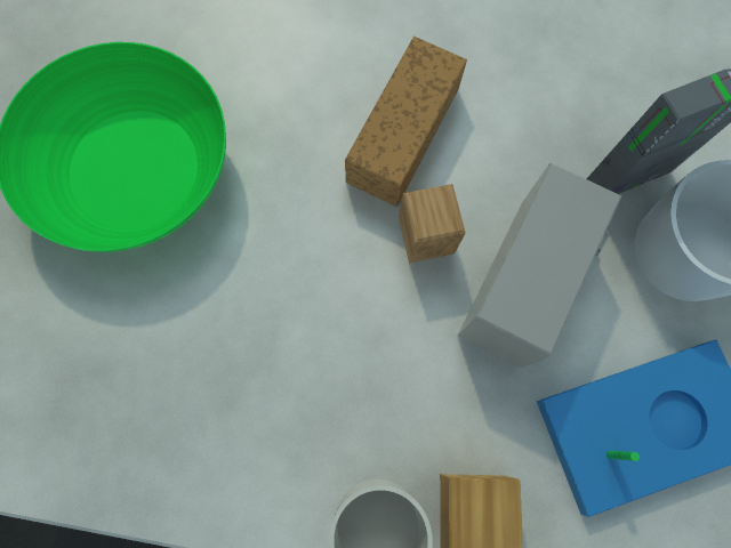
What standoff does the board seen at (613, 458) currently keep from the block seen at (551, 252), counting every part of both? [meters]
0.019
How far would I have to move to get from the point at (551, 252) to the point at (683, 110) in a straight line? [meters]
0.084
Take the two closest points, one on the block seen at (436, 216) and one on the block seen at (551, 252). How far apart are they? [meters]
0.022
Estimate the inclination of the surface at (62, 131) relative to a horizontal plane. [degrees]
46
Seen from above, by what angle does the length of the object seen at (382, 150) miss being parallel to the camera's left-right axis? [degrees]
63
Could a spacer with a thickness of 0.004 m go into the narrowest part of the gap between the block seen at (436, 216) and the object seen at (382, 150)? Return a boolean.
true
